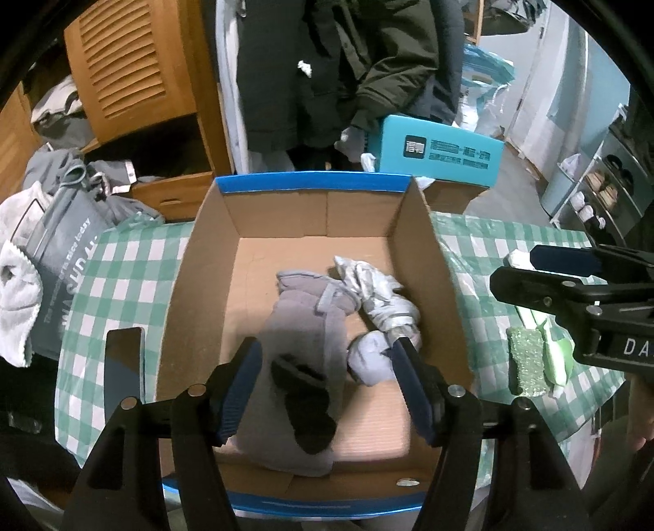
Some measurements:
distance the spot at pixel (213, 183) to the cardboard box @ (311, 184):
110mm.
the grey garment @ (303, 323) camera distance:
230mm.
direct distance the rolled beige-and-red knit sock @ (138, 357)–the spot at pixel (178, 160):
No rolled beige-and-red knit sock in view.
